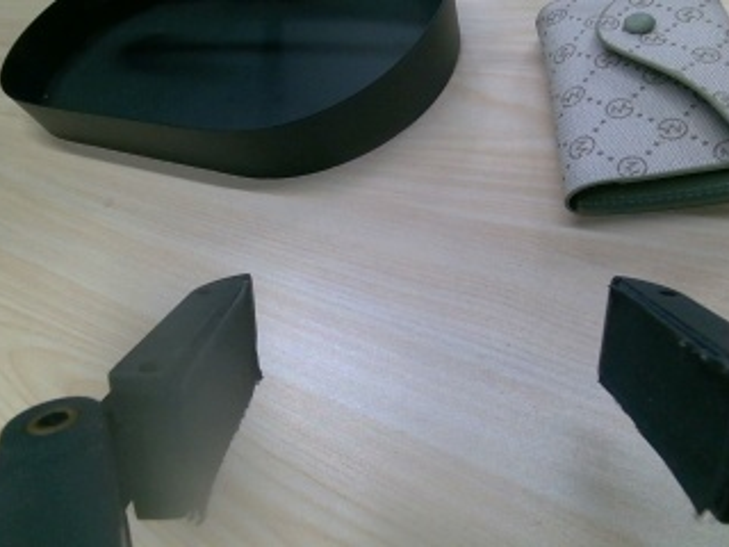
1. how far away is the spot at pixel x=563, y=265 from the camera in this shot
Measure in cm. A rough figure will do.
Roughly 16 cm.
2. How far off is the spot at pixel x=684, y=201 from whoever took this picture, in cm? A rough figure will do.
Looks like 15 cm.
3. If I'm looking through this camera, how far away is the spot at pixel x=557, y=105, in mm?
The camera is 178 mm from the spot at pixel x=557, y=105.
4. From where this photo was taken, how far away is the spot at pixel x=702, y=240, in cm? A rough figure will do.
Roughly 15 cm from the viewpoint.
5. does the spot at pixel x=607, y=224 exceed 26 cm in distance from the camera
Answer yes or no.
No
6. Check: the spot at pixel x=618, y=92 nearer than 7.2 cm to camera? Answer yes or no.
No
